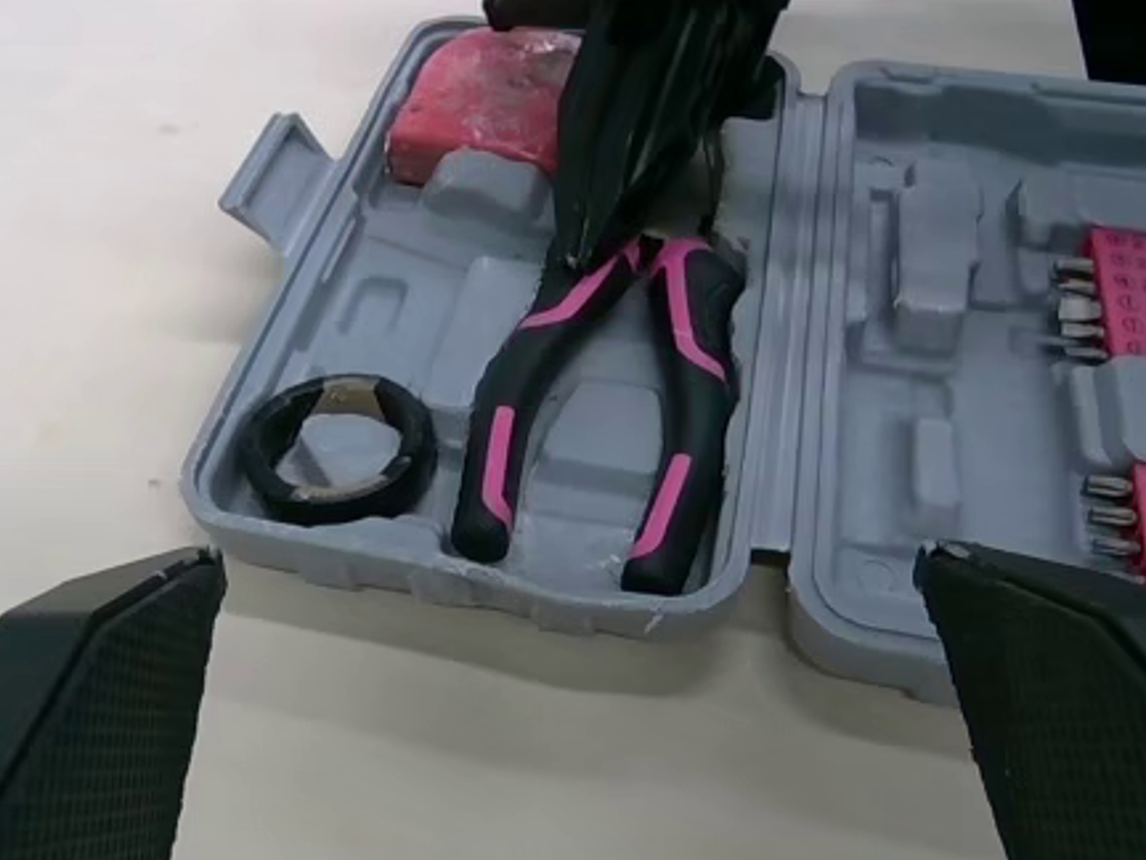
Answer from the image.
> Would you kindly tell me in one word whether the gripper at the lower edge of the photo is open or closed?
Open
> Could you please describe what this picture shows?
An open grey plastic tool case lies on a pale surface, holding black and pink pliers, a black ring that looks like a roll of tape, a worn red item and pink holders of screwdriver bits, with dark gripper fingers at the lower corners and another black object reaching in from the top.
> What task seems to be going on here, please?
Tools seem to be being packed into or taken out of a case.
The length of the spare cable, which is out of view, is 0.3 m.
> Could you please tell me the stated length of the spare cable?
0.3 m
> What does the black tape roll at pixel (279,441) measure across?
44 millimeters.
